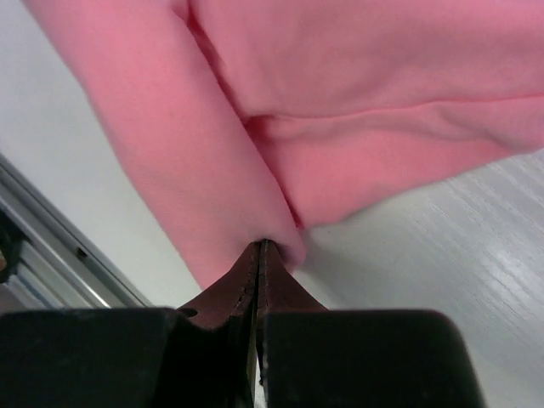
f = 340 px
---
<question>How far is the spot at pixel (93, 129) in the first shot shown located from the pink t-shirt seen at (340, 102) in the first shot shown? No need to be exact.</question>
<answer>140 millimetres</answer>
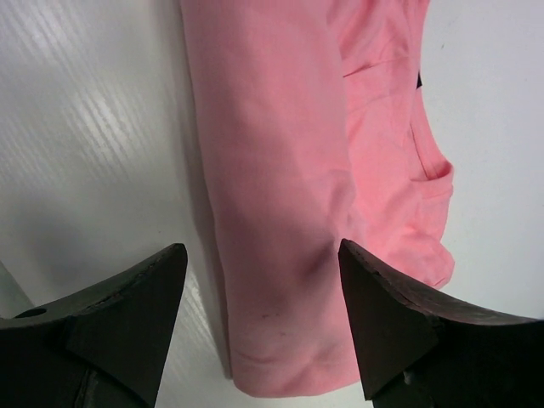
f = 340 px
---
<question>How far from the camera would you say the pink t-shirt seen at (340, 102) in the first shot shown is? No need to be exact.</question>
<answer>115 millimetres</answer>
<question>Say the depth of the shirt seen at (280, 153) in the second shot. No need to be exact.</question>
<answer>147 millimetres</answer>
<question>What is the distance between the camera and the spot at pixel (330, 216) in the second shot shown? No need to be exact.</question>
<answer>160 millimetres</answer>
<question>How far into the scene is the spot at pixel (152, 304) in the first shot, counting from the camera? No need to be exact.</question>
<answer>217 millimetres</answer>
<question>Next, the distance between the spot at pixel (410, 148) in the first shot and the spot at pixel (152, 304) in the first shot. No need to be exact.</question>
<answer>183 millimetres</answer>
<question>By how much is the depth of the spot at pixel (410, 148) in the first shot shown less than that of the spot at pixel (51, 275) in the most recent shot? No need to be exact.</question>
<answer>27 millimetres</answer>
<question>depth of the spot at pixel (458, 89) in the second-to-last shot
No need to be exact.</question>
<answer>99 millimetres</answer>
